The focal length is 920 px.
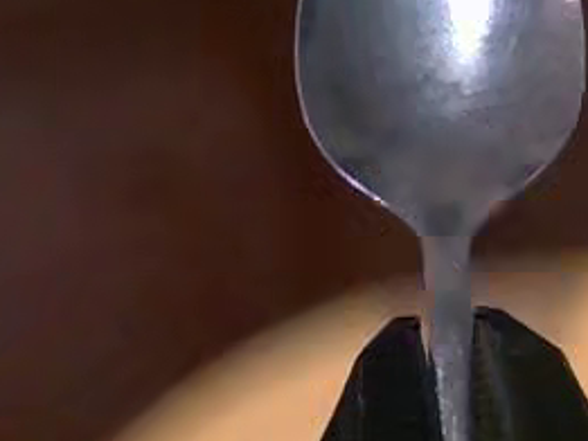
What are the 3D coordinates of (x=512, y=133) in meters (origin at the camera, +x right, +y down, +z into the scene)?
(0.029, -0.011, 0.119)

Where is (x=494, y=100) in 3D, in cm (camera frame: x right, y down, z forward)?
(2.6, -1.6, 11.7)

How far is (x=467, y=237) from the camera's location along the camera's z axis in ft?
0.38

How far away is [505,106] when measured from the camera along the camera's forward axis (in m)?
0.12

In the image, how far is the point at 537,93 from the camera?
0.383 ft

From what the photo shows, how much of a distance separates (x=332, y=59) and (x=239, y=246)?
0.418 feet

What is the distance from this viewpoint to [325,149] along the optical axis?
0.414 feet

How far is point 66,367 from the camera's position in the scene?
225 mm

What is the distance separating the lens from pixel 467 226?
11.9cm

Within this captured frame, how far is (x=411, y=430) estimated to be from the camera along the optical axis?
0.258 feet

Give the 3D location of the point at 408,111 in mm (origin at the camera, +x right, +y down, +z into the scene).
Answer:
(15, -14, 120)

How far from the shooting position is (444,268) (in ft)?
0.36

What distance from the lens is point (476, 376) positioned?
0.09 metres

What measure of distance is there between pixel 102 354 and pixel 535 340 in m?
0.15
